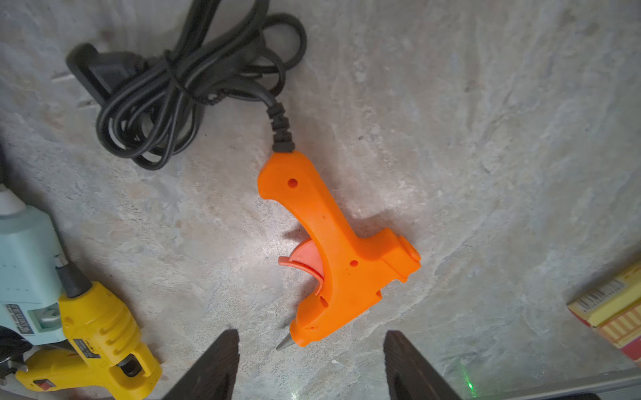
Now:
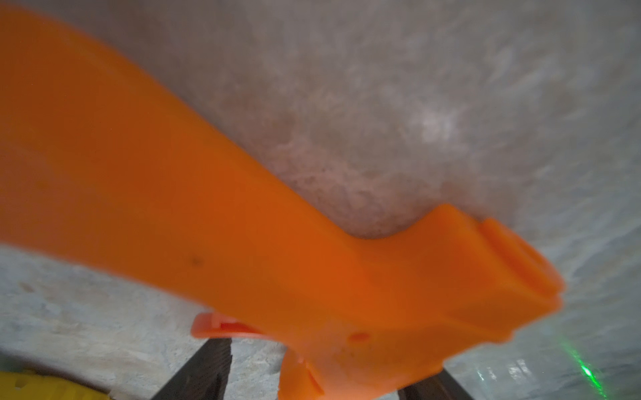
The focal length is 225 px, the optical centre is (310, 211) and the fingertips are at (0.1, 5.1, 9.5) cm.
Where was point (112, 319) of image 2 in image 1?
[205, 255]
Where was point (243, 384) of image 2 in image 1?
[248, 334]
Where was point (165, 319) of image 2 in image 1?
[236, 262]
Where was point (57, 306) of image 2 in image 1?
[183, 239]
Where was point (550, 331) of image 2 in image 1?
[431, 313]
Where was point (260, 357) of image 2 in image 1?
[273, 307]
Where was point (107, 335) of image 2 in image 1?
[191, 268]
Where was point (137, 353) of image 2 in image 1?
[197, 288]
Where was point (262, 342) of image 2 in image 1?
[282, 293]
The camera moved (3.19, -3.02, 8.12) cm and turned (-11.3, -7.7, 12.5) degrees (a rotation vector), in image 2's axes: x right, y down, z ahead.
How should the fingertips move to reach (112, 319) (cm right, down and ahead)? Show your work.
In image 1: (205, 255)
Lens distortion: small
With the camera's turn undone = (205, 255) rotated by (11.3, 7.7, -12.5) degrees = (248, 226)
Parallax in x = 248 − 112 = 136 px
Pixels from centre = 248 − 310 = -62 px
Depth = (focal length × move right − pixels from centre × move ahead) ÷ parallax = (225 × 3.19 − (-62) × 8.12) ÷ 136 = (717.75 − (-503.44)) ÷ 136 = 1221.19 ÷ 136 = 9.0 cm
Right of the camera ≈ -7.9 cm
Down from the camera ≈ 4.0 cm
From the fingertips = (right, down, depth) − fingertips = (-7.9, 4.0, 9.0) − (0.1, 5.1, 9.5) = (-8.0, -1.1, -0.5) cm
If I closed now, would that point be between the fingertips? no
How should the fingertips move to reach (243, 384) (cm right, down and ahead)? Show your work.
In image 1: (248, 334)
Lens distortion: small
With the camera's turn undone = (248, 334) rotated by (11.3, 7.7, -12.5) degrees = (304, 286)
Parallax in y = 286 − 384 = -98 px
Pixels from centre = 286 − 211 = 75 px
Depth = (focal length × move down − pixels from centre × move ahead) ÷ parallax = (225 × (-3.02) − 75 × 8.12) ÷ (-98) = (-679.5 − 609) ÷ (-98) = -1288.5 ÷ (-98) = 13.1 cm
Right of the camera ≈ -3.9 cm
Down from the camera ≈ 9.4 cm
From the fingertips = (right, down, depth) − fingertips = (-3.9, 9.4, 13.1) − (0.1, 5.1, 9.5) = (-4.0, 4.3, 3.6) cm
If I closed now, would that point be between the fingertips? no
